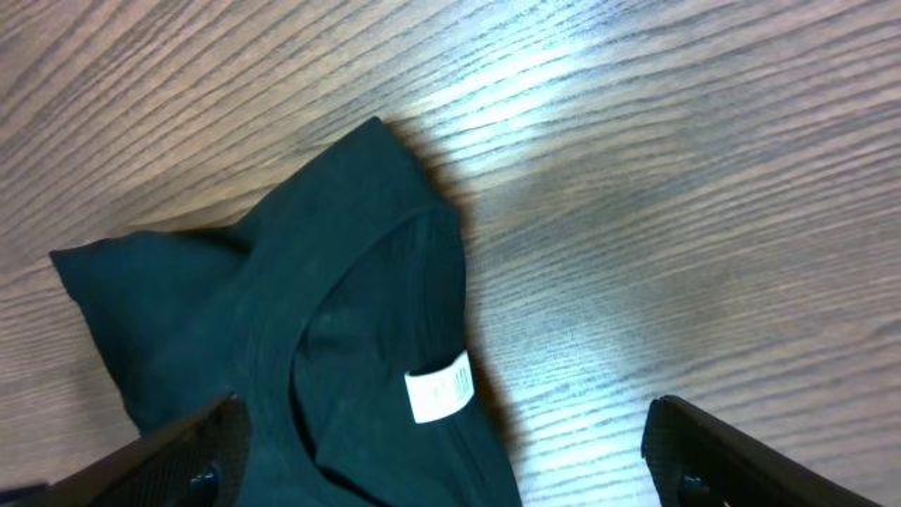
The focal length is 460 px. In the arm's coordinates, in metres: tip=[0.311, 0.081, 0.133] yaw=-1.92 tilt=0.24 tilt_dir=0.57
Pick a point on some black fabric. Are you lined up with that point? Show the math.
Black fabric: pixel (283, 309)
Spot straight below the gripper: (502, 243)
Gap right in the image ≈ -0.117 m
Gap up in the image ≈ -0.041 m
Image right, in the arm's axes = (cos(yaw), sin(yaw)) = (cos(-1.92), sin(-1.92)) = (-0.342, -0.940)
Image up, in the arm's axes = (-sin(yaw), cos(yaw)) = (0.940, -0.342)
Move = gap right × image right + gap up × image up = -0.117 × (-0.342, -0.940) + (-0.041) × (0.940, -0.342) = (0.001, 0.124) m
New position = tip + move = (0.311, 0.081) + (0.001, 0.124) = (0.312, 0.205) m
Length of the move = √(0.001² + 0.124²) = 0.124 m
Lined up (within 0.02 m)? 0.124 ≥ 0.02, so no
